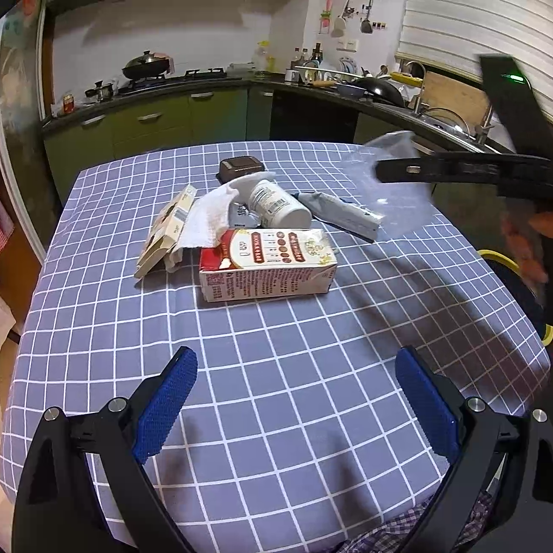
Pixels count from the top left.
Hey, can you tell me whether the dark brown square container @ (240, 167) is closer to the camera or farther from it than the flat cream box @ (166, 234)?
farther
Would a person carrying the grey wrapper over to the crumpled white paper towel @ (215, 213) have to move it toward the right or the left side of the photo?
left
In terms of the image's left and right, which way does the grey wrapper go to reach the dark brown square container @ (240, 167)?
left
